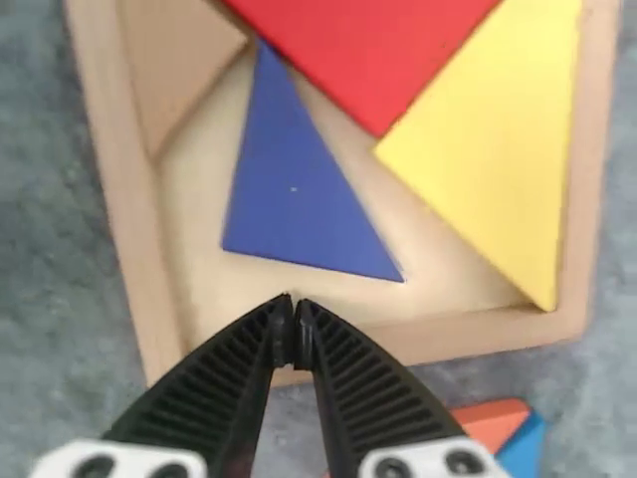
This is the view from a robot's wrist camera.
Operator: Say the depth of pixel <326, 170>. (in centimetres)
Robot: Roughly 11.1 cm.
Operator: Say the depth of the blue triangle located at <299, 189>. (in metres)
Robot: Roughly 0.111 m.
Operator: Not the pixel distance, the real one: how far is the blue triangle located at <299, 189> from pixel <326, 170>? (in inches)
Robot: Roughly 0.3 in.
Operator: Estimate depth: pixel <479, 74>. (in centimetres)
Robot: Roughly 10.5 cm.
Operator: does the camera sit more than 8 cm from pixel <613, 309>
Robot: Yep.
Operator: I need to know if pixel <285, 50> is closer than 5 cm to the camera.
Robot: Nope.
